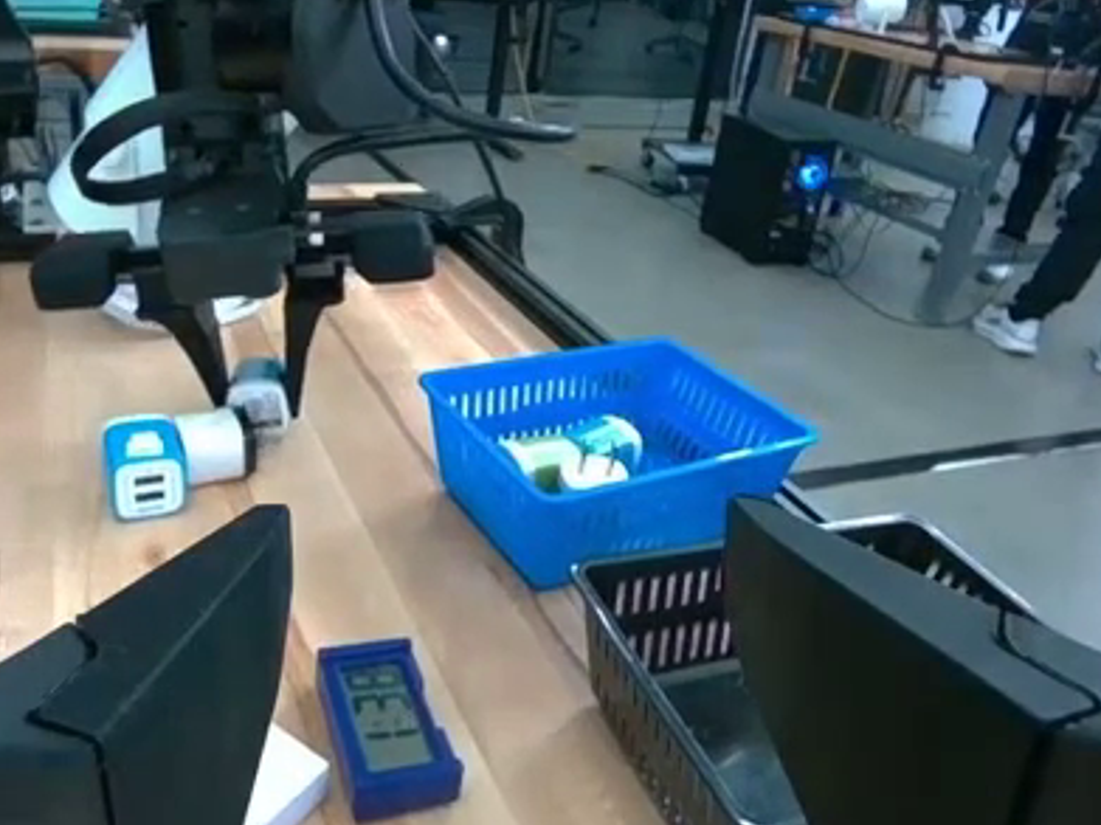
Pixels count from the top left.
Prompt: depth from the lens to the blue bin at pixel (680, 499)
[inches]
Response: 15.1 inches.

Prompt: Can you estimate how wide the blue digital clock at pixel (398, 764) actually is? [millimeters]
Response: 33 millimeters.

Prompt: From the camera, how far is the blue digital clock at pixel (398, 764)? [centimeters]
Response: 29.3 centimeters.

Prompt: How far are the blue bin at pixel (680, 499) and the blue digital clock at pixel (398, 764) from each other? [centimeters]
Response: 16.4 centimeters.

